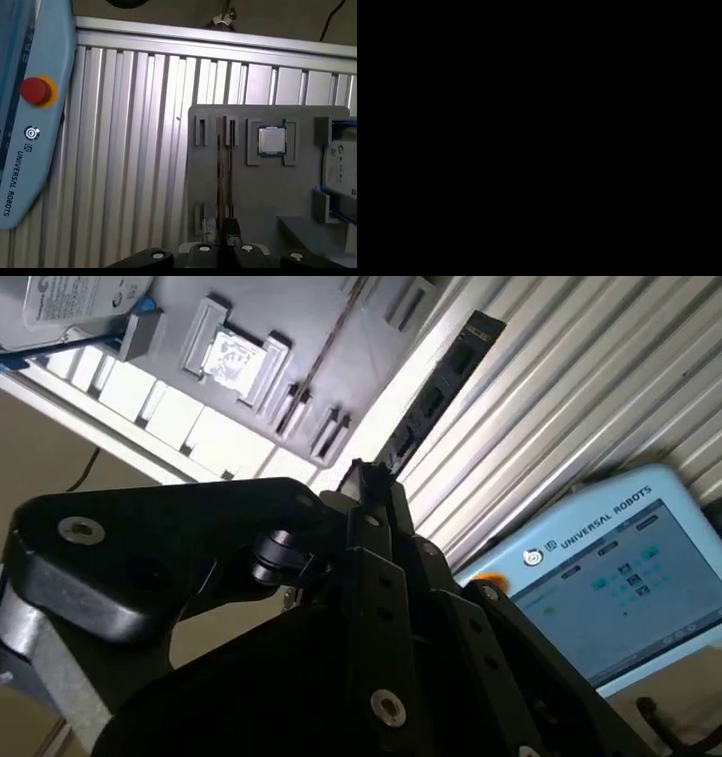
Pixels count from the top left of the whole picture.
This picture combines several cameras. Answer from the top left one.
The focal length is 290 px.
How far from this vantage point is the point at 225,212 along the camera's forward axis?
0.34 meters

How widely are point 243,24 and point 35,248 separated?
1.08 meters

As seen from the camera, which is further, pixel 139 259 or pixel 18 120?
pixel 18 120

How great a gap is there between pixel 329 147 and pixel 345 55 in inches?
4.84

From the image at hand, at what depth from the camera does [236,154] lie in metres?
0.35

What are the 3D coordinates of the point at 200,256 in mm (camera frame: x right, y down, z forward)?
(8, 47, 107)

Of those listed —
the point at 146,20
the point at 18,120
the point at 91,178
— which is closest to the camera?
the point at 18,120

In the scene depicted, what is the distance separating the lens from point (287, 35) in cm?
115.2

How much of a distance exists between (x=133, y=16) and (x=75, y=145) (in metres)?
0.95

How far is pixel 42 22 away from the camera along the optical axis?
335 millimetres

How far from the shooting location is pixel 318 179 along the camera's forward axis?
354 mm

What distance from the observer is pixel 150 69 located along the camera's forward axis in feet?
1.20

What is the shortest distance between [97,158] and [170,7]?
0.97 metres

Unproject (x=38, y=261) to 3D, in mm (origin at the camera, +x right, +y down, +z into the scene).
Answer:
(-182, 167, 377)

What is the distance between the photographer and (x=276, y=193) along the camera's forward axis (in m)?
0.36

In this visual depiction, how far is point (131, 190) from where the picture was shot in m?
0.37

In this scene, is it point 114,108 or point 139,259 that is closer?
point 139,259
